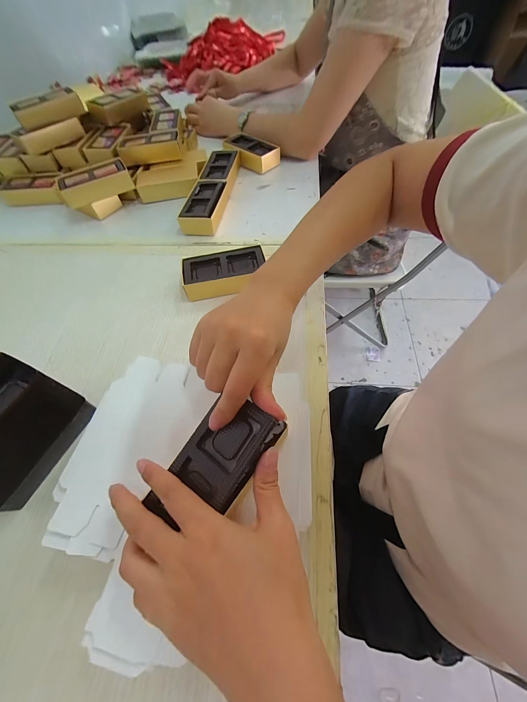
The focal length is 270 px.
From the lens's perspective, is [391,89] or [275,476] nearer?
[275,476]

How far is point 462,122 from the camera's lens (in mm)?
714

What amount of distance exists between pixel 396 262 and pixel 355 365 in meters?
0.46

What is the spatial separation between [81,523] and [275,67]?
103.7 centimetres

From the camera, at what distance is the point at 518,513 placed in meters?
0.17

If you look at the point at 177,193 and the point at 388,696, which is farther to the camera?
the point at 388,696

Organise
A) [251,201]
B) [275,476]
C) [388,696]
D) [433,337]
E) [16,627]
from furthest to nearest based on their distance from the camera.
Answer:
[433,337] > [388,696] > [251,201] > [16,627] > [275,476]

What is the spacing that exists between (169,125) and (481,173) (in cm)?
60.8

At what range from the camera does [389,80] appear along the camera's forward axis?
19.08 inches

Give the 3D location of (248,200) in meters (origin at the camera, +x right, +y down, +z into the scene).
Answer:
(-0.026, -0.272, 0.485)

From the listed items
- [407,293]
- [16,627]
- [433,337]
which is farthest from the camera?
[407,293]

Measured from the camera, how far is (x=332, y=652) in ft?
0.62

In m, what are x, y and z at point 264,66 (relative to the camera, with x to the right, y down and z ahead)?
(0.004, -0.746, 0.700)

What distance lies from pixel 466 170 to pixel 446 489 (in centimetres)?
26.5

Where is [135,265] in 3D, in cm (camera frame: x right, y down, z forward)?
(-20.1, -13.3, 41.8)

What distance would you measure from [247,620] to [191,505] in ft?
0.21

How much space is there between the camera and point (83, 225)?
0.49m

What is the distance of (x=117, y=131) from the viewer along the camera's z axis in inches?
22.22

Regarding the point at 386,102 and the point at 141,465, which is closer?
the point at 141,465

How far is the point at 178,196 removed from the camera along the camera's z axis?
20.39 inches

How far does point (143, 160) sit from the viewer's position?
0.53 metres

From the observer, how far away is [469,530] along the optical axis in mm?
206

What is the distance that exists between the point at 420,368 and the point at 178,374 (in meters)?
1.09
